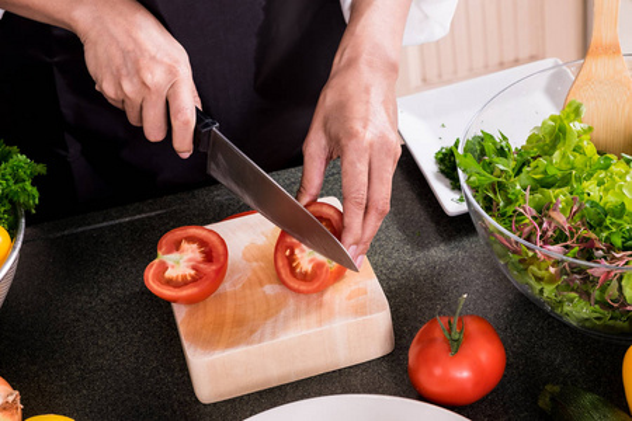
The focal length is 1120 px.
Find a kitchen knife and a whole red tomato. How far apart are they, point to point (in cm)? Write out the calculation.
Kitchen knife: at (264, 192), depth ≈ 91.6 cm
Whole red tomato: at (457, 359), depth ≈ 86.0 cm
Difference across the image ≈ 19.8 cm
Depth difference = 91.6 - 86.0 = 5.6 cm
Distance = √(difference across the image² + depth difference²) = √(19.8² + 5.6²) = 20.6 cm
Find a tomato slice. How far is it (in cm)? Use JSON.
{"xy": [308, 260], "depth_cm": 94.5}
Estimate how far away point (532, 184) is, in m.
0.91
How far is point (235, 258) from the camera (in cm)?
99.8
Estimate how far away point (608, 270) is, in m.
0.83
